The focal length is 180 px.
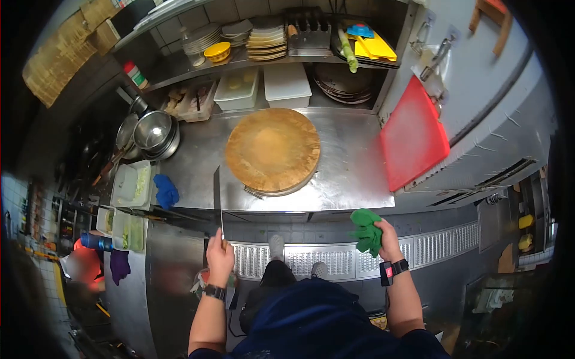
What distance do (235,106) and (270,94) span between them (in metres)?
0.20

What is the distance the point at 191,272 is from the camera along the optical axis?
1.05 m

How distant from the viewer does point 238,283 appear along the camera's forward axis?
120.3 centimetres

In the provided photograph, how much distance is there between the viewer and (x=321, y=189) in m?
0.73

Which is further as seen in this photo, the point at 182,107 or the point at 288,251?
the point at 288,251

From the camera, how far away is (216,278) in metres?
0.41

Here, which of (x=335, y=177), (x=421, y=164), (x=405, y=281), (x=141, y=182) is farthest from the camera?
(x=141, y=182)

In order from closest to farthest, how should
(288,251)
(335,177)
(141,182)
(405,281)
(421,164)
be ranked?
(405,281), (421,164), (335,177), (141,182), (288,251)

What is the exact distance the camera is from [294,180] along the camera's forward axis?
0.64 m

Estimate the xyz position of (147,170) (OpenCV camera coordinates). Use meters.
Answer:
(-0.732, -0.030, 0.805)

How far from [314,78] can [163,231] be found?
3.762ft

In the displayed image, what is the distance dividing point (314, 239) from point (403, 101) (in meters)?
1.14

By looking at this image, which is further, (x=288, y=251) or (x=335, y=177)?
(x=288, y=251)

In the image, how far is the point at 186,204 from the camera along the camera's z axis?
0.77 m

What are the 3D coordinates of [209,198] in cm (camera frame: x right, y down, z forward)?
(-32.3, 9.8, 76.3)

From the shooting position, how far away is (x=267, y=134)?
71.3 centimetres

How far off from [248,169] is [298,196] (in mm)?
225

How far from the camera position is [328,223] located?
4.434 feet

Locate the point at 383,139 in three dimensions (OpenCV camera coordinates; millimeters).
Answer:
(464, -171, 745)

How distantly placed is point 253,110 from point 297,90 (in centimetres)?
25.3

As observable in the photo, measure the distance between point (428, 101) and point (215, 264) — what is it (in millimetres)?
763

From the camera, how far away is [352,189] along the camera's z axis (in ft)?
2.35
